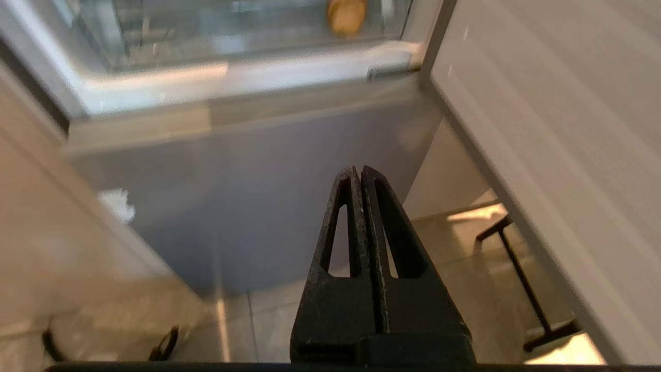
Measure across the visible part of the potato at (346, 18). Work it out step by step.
Real span ≈ 5.9 cm
Opposite edges: (327, 18), (364, 18)
Span in the image = 364 - 327 = 37 px
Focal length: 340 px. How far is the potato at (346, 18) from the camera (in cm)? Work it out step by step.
Distance from the camera = focal length × real span / span in the image = 340 × 5.9 / 37 = 54.2 cm
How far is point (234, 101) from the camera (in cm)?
53.3
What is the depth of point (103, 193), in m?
0.544
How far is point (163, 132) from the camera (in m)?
0.493
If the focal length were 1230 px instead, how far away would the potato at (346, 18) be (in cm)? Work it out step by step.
Distance from the camera = focal length × real span / span in the image = 1230 × 5.9 / 37 = 196.1 cm
